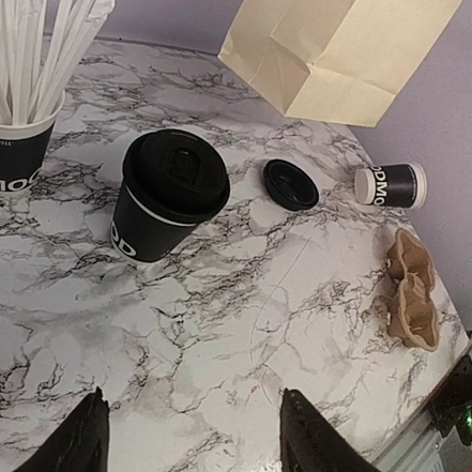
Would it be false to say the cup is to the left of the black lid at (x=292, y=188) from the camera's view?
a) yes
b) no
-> b
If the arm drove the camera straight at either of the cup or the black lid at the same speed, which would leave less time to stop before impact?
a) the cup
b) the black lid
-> a
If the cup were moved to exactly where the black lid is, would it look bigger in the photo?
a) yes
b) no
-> b
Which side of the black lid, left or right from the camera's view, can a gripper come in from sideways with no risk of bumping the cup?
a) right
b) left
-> a
